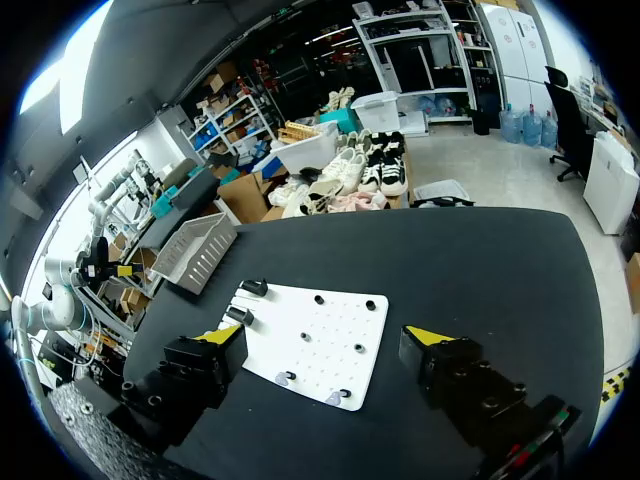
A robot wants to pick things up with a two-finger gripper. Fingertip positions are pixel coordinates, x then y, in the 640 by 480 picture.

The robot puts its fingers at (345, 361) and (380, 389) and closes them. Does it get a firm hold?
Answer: No

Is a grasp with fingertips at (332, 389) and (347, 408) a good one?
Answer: Yes

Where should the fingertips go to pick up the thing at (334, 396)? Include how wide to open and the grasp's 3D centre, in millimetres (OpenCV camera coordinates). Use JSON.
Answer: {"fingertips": [[328, 388], [351, 409]], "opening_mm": 41, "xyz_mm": [18, 172, 201]}

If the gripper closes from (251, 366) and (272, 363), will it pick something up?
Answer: No

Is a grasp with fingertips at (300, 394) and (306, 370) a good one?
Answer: No

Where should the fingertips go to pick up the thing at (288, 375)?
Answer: [[280, 362], [305, 398]]

